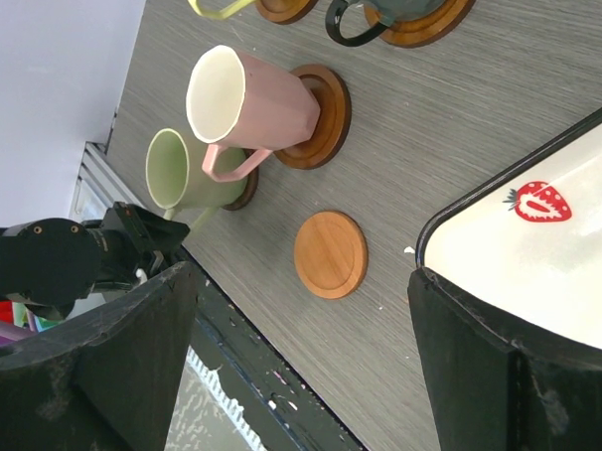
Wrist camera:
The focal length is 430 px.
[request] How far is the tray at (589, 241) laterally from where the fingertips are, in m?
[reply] right by 0.195m
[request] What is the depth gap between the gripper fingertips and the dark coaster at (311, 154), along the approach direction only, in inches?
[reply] 10.1in
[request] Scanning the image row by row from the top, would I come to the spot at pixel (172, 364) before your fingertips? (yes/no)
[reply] no
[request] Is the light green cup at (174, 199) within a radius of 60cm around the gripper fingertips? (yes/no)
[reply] yes
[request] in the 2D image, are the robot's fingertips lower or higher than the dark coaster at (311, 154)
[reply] lower
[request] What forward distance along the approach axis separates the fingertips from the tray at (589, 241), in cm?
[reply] 9.4cm
